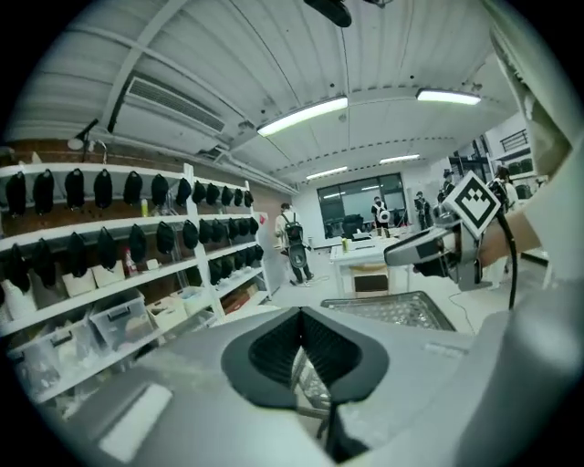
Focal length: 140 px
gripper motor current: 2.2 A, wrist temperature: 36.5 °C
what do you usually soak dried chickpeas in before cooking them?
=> water
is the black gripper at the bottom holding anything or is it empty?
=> looks empty
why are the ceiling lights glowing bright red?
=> they're not red, they're white
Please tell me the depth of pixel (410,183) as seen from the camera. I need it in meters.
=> 4.08
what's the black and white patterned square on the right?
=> a fiducial marker tag
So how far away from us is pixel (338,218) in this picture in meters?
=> 5.09
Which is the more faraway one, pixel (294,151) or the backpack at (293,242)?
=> pixel (294,151)
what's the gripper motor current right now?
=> 2.2 A
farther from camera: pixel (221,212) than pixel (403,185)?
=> No.
